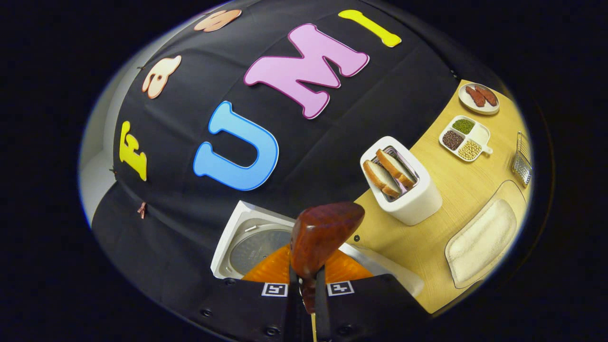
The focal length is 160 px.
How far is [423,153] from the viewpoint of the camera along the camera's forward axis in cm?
39.4

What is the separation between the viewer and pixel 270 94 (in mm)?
407

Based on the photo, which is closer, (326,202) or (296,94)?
(296,94)

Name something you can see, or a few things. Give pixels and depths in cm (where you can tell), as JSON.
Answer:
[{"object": "small plate", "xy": [479, 97]}, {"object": "open lid", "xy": [256, 245], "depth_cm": 26.7}, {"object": "divided bean dish", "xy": [464, 144]}]

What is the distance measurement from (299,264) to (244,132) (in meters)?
0.47

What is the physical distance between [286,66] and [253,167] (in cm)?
40.2

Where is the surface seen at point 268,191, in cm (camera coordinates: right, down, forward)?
(-13.8, 7.4, 57.2)

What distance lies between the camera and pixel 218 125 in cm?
42.7

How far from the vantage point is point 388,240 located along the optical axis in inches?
14.28

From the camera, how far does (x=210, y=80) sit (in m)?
0.34

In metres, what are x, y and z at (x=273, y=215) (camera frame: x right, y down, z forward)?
(-0.055, 0.085, 0.261)

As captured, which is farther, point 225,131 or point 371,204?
point 371,204

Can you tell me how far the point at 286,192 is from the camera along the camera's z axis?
0.59 meters

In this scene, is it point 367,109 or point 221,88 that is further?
point 367,109

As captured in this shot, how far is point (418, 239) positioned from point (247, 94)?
683 mm

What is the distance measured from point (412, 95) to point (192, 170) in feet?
3.04

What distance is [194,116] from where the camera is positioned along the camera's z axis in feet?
1.26

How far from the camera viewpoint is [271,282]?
0.07 meters
